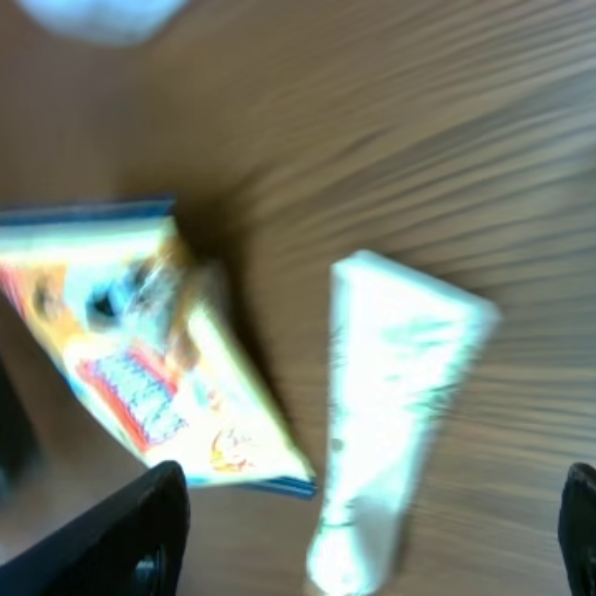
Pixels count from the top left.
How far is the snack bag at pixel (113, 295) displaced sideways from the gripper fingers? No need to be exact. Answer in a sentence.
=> The off-center distance of the snack bag from the gripper centerline is 5 inches to the left.
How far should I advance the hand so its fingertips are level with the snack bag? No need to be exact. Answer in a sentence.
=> In the pointing direction, the distance still to close between the jaws and the snack bag is 7 inches.
